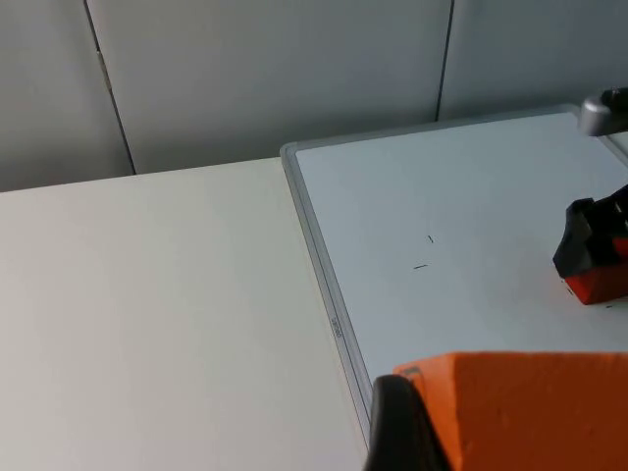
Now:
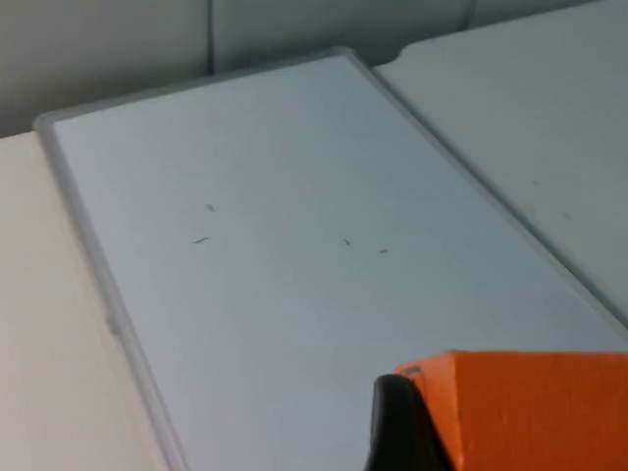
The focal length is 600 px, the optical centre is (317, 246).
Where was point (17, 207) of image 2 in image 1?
[263, 218]
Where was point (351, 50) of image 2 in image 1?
[577, 108]
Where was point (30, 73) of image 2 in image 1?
[286, 109]
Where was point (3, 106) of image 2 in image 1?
[259, 135]
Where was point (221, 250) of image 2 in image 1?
[437, 278]
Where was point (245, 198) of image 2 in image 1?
[463, 234]
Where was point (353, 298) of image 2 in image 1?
[570, 344]
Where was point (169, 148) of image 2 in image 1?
[395, 182]
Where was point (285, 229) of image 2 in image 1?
[501, 267]
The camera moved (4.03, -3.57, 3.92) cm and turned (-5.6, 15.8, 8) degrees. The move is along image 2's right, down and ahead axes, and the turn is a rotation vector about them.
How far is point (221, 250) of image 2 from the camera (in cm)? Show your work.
Same point in image 1: (437, 278)
Lens distortion: small
Without the rotation = (437, 278) rotated by (5.6, -15.8, -8) degrees = (269, 214)
Parallax in x = 269 - 221 = 48 px
Pixels from centre = 269 - 317 = -48 px
Depth = (focal length × move right - pixels from centre × move ahead) / parallax = (600 × 4.03 - (-48) × 3.92) / 48 = (2418 - (-188.16)) / 48 = 2606.16 / 48 = 54.3 cm
